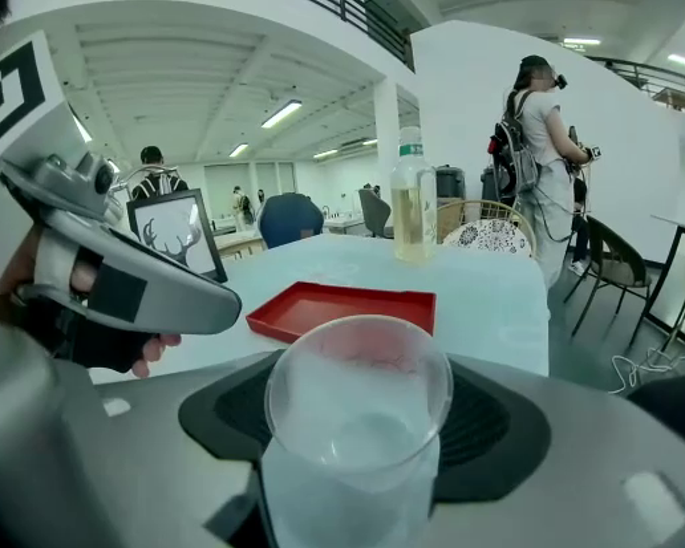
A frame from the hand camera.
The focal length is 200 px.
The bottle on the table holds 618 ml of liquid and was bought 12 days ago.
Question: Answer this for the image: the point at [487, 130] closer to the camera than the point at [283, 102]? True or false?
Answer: True.

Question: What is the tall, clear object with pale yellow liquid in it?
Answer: It is a bottle.

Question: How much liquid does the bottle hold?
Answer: The bottle holds 618 ml of liquid.

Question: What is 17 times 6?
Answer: 17 times 6 is 102.

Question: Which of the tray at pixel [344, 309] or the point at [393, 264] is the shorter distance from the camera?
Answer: The tray at pixel [344, 309] is in front.

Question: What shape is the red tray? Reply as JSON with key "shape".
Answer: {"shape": "rectangular"}

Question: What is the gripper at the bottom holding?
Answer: It is holding a clear plastic cup.

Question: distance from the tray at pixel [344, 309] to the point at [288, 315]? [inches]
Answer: Roughly 2.7 inches.

